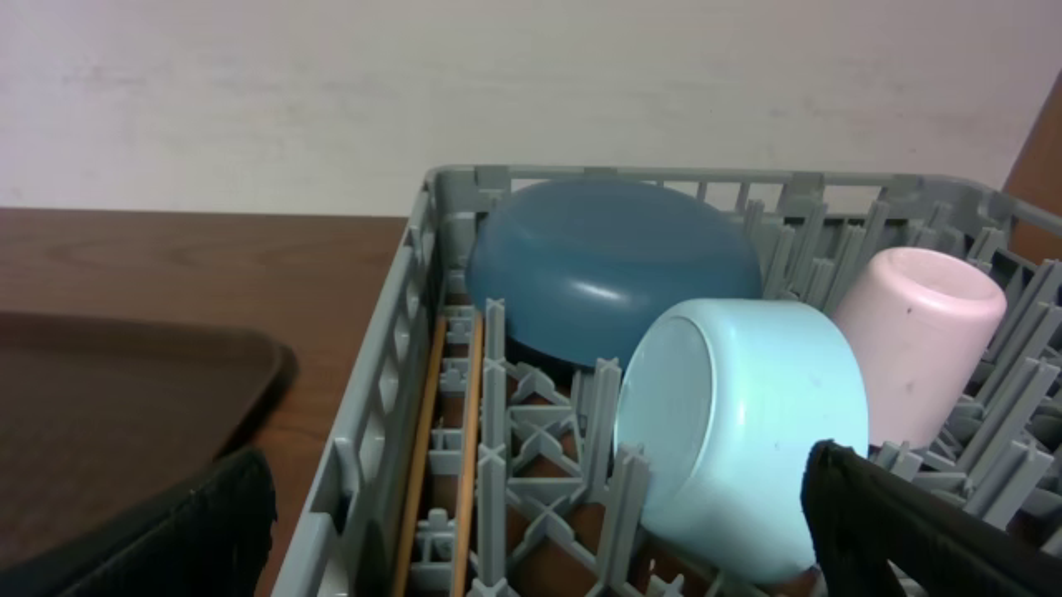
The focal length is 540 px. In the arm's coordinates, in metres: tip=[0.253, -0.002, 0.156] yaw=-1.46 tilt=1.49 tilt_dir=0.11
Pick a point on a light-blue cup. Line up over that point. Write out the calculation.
Light-blue cup: pixel (742, 382)
Where the gripper would land: below the image
Gap right in the image ≈ 0.075 m
Gap up in the image ≈ 0.083 m
Image right, in the arm's axes = (cos(yaw), sin(yaw)) = (cos(-1.46), sin(-1.46)) = (0.111, -0.994)
Image up, in the arm's axes = (-sin(yaw), cos(yaw)) = (0.994, 0.111)
Move = gap right × image right + gap up × image up = 0.075 × (0.111, -0.994) + 0.083 × (0.994, 0.111) = (0.091, -0.065) m
New position = tip + move = (0.253, -0.002) + (0.091, -0.065) = (0.344, -0.067) m
Length of the move = √(0.091² + (-0.065)²) = 0.112 m
Lined up before the move (within 0.02 m)? 0.112 ≥ 0.02, so no
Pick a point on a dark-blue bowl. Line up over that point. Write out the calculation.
Dark-blue bowl: pixel (599, 249)
Where the gripper would land: below the image
Gap right in the image ≈ 0.043 m
Gap up in the image ≈ 0.221 m
Image right, in the arm's axes = (cos(yaw), sin(yaw)) = (cos(-1.46), sin(-1.46)) = (0.111, -0.994)
Image up, in the arm's axes = (-sin(yaw), cos(yaw)) = (0.994, 0.111)
Move = gap right × image right + gap up × image up = 0.043 × (0.111, -0.994) + 0.221 × (0.994, 0.111) = (0.224, -0.018) m
New position = tip + move = (0.253, -0.002) + (0.224, -0.018) = (0.477, -0.020) m
Length of the move = √(0.224² + (-0.018)²) = 0.225 m
Lined up before the move (within 0.02 m)? 0.225 ≥ 0.02, so no
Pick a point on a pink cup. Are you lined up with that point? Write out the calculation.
Pink cup: pixel (920, 309)
Where the gripper would land: below the image
Gap right in the image ≈ 0.178 m
Gap up in the image ≈ 0.142 m
Image right, in the arm's axes = (cos(yaw), sin(yaw)) = (cos(-1.46), sin(-1.46)) = (0.111, -0.994)
Image up, in the arm's axes = (-sin(yaw), cos(yaw)) = (0.994, 0.111)
Move = gap right × image right + gap up × image up = 0.178 × (0.111, -0.994) + 0.142 × (0.994, 0.111) = (0.161, -0.161) m
New position = tip + move = (0.253, -0.002) + (0.161, -0.161) = (0.414, -0.163) m
Length of the move = √(0.161² + (-0.161)²) = 0.228 m
Lined up (within 0.02 m)? 0.228 ≥ 0.02, so no
